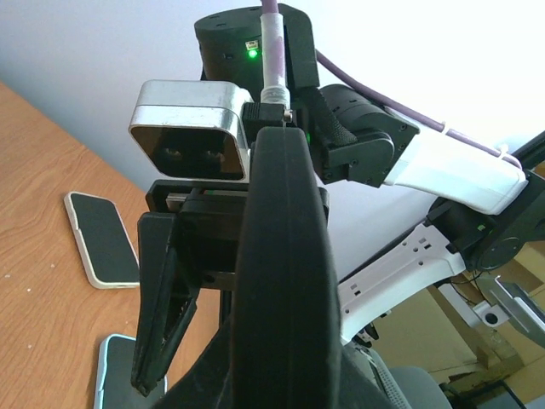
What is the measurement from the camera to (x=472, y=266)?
1.304ft

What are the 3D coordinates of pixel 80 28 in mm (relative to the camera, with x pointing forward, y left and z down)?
(563, 324, -303)

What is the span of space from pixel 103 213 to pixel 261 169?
0.478m

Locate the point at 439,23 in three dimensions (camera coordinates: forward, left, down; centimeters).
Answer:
(57.6, -29.7, -31.8)

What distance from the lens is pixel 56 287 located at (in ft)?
1.167

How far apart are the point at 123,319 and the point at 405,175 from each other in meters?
0.354

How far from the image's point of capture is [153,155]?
0.137 meters

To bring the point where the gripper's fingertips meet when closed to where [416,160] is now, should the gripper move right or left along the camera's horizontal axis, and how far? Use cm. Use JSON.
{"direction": "right", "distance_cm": 13.1}

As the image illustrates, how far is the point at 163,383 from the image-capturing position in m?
0.374

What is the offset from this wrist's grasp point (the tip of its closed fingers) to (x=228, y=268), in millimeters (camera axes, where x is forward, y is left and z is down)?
(88, 24, 0)

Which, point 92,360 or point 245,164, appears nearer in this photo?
point 245,164

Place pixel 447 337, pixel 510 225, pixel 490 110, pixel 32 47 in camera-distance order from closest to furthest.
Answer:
pixel 510 225 → pixel 32 47 → pixel 490 110 → pixel 447 337

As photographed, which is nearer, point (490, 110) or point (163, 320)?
point (163, 320)

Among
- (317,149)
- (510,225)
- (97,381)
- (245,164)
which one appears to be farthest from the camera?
(510,225)

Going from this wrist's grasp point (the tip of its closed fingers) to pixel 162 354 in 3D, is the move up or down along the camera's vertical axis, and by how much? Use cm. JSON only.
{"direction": "down", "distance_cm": 2.8}

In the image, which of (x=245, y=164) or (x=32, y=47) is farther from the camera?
(x=32, y=47)

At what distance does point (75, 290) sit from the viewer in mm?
371

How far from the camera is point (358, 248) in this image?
30.07 inches

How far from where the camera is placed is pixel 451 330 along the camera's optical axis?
2.488 m

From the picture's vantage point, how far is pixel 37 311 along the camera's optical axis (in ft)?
1.056

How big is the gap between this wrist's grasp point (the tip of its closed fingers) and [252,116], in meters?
0.079

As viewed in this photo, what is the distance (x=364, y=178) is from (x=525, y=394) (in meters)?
3.060

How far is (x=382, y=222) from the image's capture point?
0.741 meters

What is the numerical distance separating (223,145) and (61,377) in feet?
0.990

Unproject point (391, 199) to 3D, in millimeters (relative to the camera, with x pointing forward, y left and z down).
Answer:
(716, -261, -12)

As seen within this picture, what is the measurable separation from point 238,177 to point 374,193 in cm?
60.3

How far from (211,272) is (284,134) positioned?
0.381 feet
